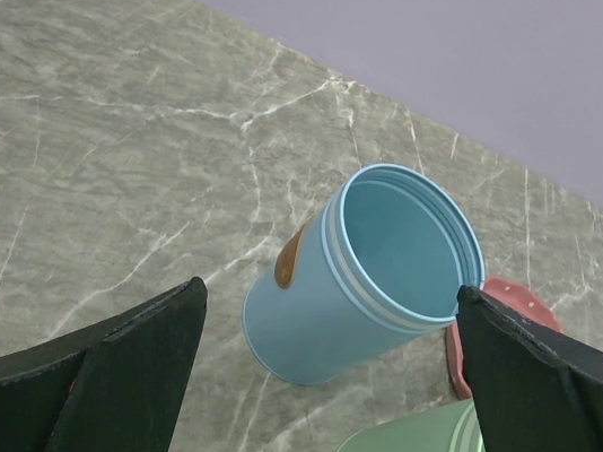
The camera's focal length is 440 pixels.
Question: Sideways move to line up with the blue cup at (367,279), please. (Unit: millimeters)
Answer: Right: 16 mm

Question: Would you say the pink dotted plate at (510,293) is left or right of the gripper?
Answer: Right

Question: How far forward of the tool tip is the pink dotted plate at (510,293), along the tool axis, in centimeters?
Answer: 20.1 cm

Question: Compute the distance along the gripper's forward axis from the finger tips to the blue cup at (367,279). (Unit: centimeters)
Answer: 4.8 cm

